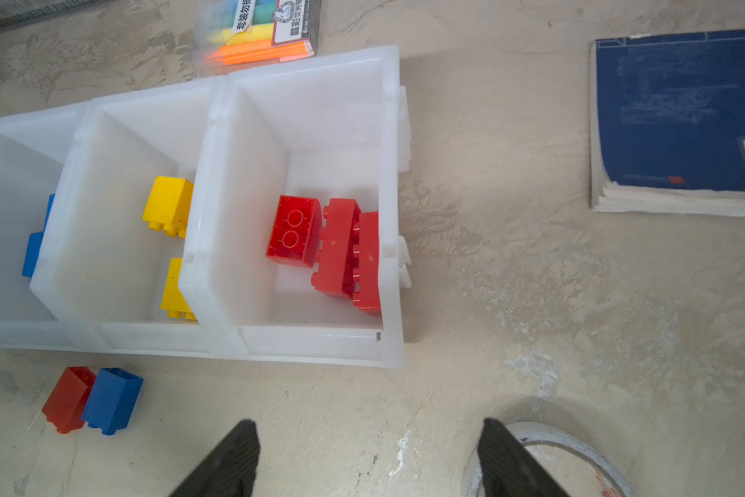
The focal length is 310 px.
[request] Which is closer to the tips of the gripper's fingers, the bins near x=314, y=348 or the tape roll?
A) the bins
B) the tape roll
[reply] A
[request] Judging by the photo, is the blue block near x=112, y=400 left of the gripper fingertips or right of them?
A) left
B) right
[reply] A
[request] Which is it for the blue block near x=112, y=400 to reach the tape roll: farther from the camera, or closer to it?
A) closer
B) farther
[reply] A
